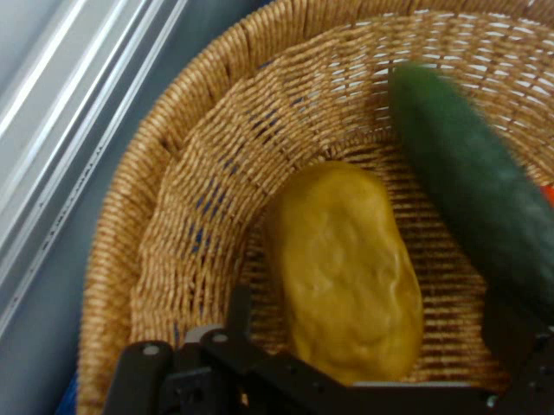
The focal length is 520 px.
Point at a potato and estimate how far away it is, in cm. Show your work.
Position in the image: (343, 276)
Opposite edges: (277, 293), (409, 259)
Size in the image = √((409 − 277)² + (293 − 259)²) = 136 px
Physical size ≈ 5.1 cm
Distance from the camera = focal length × physical size / size in the image = 520 × 5.1 / 136 = 19.5 cm
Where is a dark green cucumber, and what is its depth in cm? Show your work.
Position in the image: (499, 215)
Opposite edges: (442, 217), (517, 165)
Size in the image = √((517 − 442)² + (217 − 165)²) = 91 px
Physical size ≈ 3.5 cm
Distance from the camera = focal length × physical size / size in the image = 520 × 3.5 / 91 = 20.0 cm
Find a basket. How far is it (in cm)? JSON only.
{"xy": [283, 95], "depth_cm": 24.0}
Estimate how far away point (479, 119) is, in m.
0.219
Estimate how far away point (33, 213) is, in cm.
34.6
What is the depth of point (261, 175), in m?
0.248
